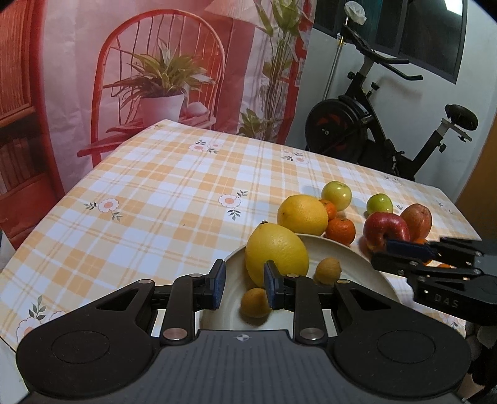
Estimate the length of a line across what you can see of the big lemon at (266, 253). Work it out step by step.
True span ≈ 5.3 cm
Edges: (245, 259), (303, 244)
Span in pixels = sqrt((303 - 245)^2 + (259 - 244)^2) = 60 px
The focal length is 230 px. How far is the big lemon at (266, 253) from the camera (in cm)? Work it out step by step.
Distance from the camera = focal length * true span / span in pixels = 230 * 5.3 / 60 = 20.3 cm
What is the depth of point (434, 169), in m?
1.09
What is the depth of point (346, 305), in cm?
7.3
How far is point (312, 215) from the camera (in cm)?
25.1
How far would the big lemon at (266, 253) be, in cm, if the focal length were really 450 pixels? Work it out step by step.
Distance from the camera = focal length * true span / span in pixels = 450 * 5.3 / 60 = 39.8 cm
